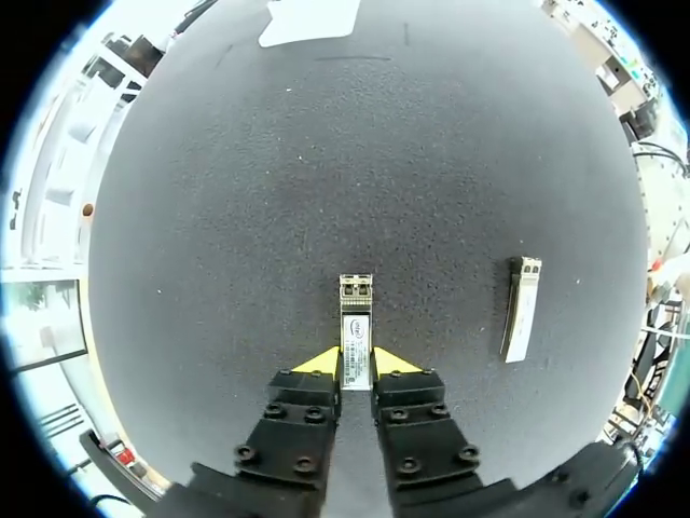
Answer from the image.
viewer distance to the surface at (483,202) (inches)	4.1
measured depth of the surface at (481,161) (inches)	4.1
the surface at (221,420) camera depth (inches)	4.3
the surface at (408,236) camera distance (inches)	4.1
measured depth of the surface at (344,130) (inches)	4.3
depth at the surface at (358,360) (inches)	3.9
